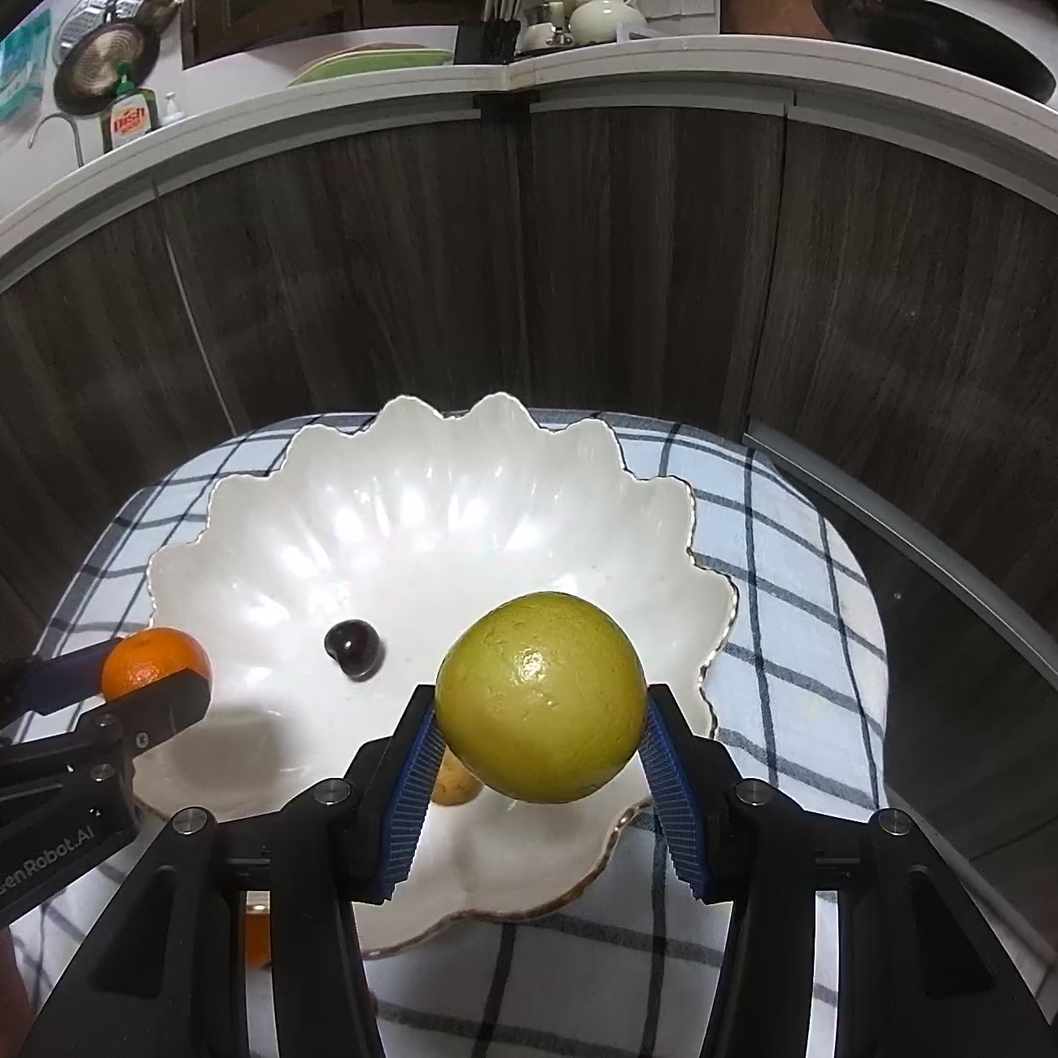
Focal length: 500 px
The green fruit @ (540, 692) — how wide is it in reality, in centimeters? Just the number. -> 4.3
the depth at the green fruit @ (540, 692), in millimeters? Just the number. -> 92
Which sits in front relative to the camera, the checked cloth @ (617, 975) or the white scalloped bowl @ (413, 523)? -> checked cloth
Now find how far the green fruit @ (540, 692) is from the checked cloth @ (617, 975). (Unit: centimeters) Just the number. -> 14.4
